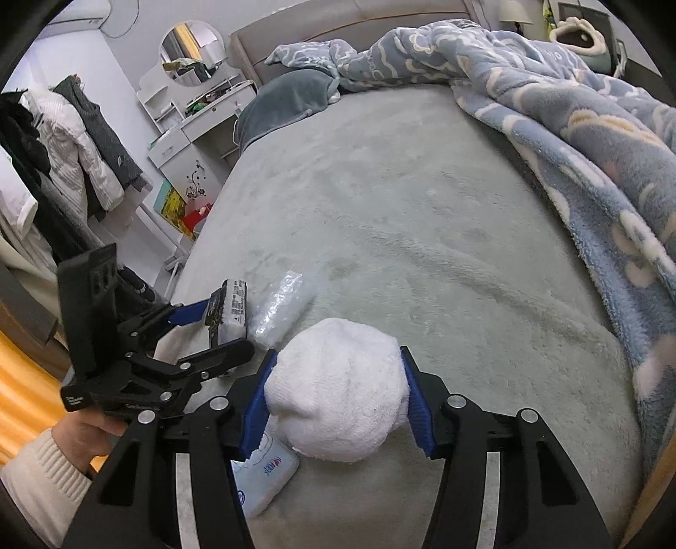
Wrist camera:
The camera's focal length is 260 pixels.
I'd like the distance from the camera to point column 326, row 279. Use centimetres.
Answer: 21 centimetres
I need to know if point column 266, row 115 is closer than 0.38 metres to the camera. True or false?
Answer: False
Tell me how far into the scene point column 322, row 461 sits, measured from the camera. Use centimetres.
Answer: 12 centimetres
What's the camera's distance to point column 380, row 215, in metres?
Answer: 0.24 metres
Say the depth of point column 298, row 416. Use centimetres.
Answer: 9 centimetres
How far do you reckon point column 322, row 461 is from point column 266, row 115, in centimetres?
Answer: 95 centimetres
